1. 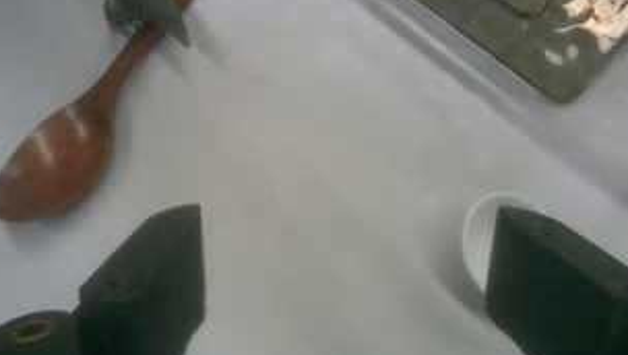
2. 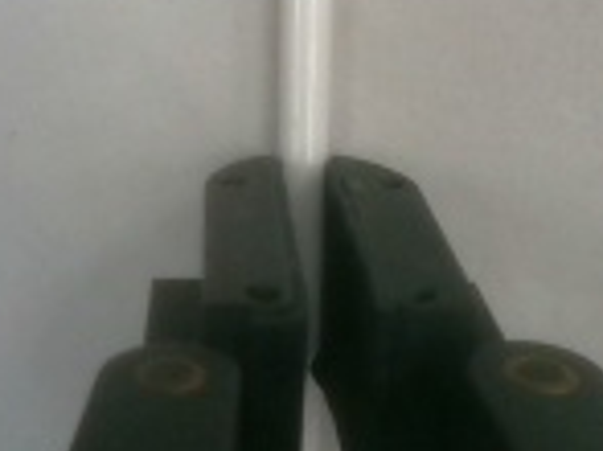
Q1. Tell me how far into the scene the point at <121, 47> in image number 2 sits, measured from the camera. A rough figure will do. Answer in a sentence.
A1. The point at <121, 47> in image number 2 has a depth from the camera of 11 cm.

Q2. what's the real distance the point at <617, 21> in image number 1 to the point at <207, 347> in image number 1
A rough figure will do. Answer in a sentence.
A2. The straight-line distance between the point at <617, 21> in image number 1 and the point at <207, 347> in image number 1 is 26 cm.

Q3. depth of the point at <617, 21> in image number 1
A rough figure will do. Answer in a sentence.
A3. The point at <617, 21> in image number 1 appears at a camera distance of 24 cm.

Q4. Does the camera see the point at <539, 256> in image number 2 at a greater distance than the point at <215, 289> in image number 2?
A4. yes

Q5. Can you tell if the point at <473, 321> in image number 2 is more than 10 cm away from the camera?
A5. no

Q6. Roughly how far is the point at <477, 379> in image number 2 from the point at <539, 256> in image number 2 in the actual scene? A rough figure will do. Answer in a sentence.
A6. The segment joining the point at <477, 379> in image number 2 and the point at <539, 256> in image number 2 has a length of 5 cm.

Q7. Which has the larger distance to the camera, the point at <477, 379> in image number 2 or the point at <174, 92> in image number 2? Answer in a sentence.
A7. When the point at <477, 379> in image number 2 and the point at <174, 92> in image number 2 are compared by camera distance, the farther is the point at <174, 92> in image number 2.

